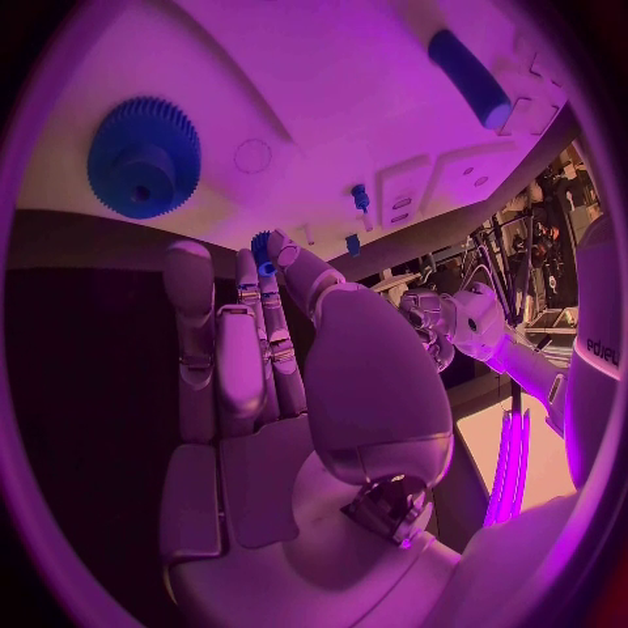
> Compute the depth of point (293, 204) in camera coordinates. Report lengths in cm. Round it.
The scene depth at point (293, 204) is 14 cm.
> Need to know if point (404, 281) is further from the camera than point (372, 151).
Yes.
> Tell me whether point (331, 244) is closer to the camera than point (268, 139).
No.
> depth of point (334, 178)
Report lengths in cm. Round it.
Relative to the camera, point (334, 178) sits at a depth of 13 cm.
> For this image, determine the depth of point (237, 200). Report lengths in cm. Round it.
Point (237, 200) has a depth from the camera of 12 cm.
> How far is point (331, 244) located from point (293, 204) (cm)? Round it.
Point (293, 204) lies at a distance from point (331, 244) of about 12 cm.
